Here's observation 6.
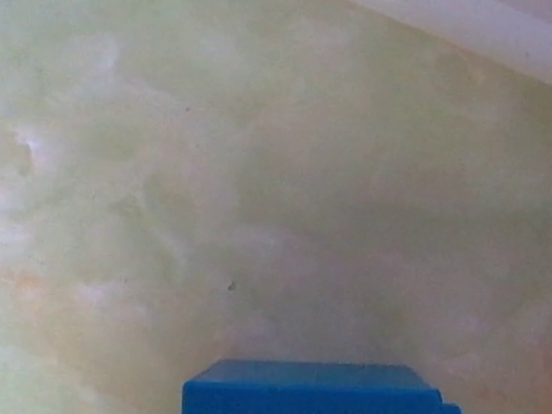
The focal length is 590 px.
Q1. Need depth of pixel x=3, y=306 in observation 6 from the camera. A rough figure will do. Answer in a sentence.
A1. By my estimate, pixel x=3, y=306 in observation 6 is 12 centimetres from the camera.

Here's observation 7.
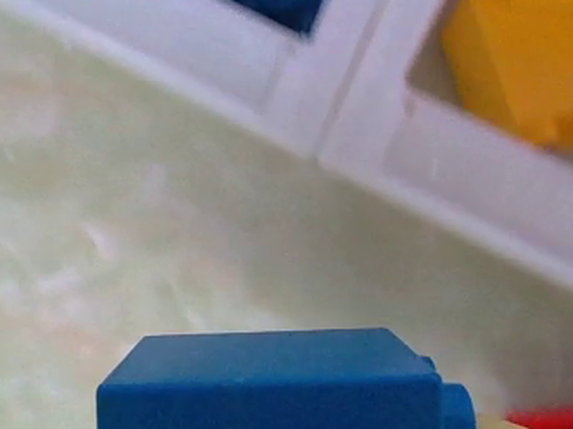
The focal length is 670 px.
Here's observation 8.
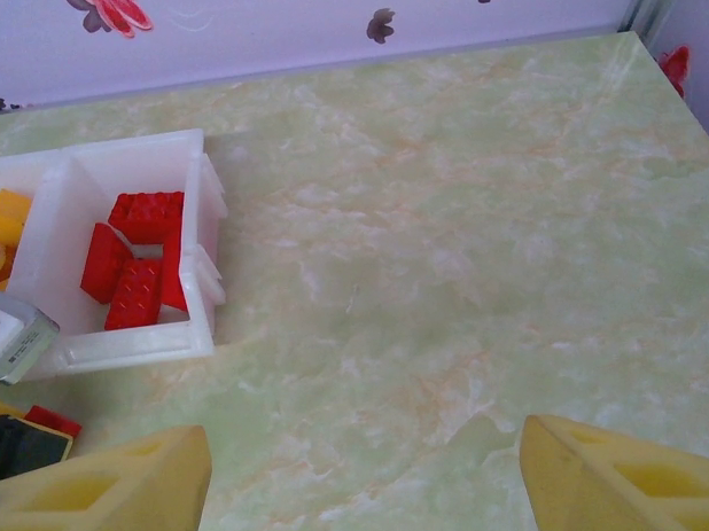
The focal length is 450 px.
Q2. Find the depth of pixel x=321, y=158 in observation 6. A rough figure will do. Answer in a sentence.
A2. Seen from the camera, pixel x=321, y=158 in observation 6 lies at a depth of 12 centimetres.

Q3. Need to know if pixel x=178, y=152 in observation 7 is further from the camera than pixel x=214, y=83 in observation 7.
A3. Yes.

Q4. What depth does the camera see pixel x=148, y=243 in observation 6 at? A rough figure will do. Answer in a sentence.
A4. The camera sees pixel x=148, y=243 in observation 6 at a depth of 12 centimetres.

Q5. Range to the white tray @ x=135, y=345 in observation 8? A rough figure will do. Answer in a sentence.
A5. From where the picture was taken, the white tray @ x=135, y=345 in observation 8 is about 32 centimetres away.

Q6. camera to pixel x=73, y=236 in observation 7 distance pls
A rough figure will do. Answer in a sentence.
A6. The camera is separated from pixel x=73, y=236 in observation 7 by 19 centimetres.

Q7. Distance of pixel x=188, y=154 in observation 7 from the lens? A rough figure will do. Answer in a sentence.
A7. Seen from the camera, pixel x=188, y=154 in observation 7 lies at a depth of 20 centimetres.

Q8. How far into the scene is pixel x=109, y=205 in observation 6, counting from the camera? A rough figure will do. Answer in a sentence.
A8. Seen from the camera, pixel x=109, y=205 in observation 6 lies at a depth of 12 centimetres.

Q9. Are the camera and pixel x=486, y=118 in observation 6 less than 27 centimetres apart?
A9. Yes.

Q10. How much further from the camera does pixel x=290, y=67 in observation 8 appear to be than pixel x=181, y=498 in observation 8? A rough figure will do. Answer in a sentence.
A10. Seen from the camera, pixel x=290, y=67 in observation 8 lies further off than pixel x=181, y=498 in observation 8 by about 47 centimetres.

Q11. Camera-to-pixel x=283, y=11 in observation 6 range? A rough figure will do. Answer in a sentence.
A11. Pixel x=283, y=11 in observation 6 has a depth from the camera of 13 centimetres.

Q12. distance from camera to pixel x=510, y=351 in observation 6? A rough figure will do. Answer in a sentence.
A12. The depth of pixel x=510, y=351 in observation 6 is 11 centimetres.

